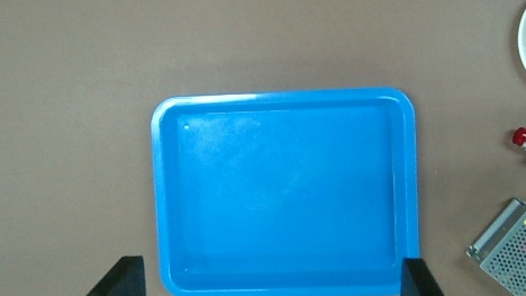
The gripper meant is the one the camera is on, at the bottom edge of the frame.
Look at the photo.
Question for the scene: gripper goes 30 centimeters ahead in its facing direction — is the blue tray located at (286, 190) still beyond it? (yes/no)
Yes.

